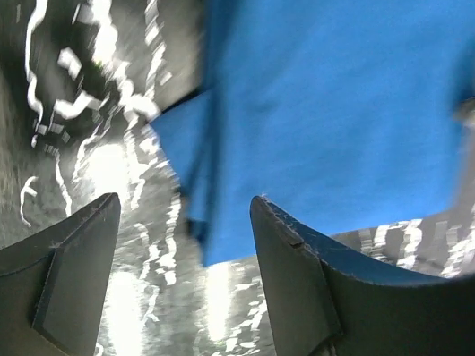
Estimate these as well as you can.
- Where's the blue cloth seen at x=341, y=44 relative to the claw, left or right? Use a full sentence.
- To grasp the blue cloth seen at x=341, y=44, the jaws have to slide right.
- How far is the blue cloth seen at x=341, y=44 in front of your fingers, counting only the gripper's forward direction? Round it. Use a full sentence.
- Only counting the approach direction, the blue cloth seen at x=341, y=44 is forward of the fingertip plane by 9 centimetres.
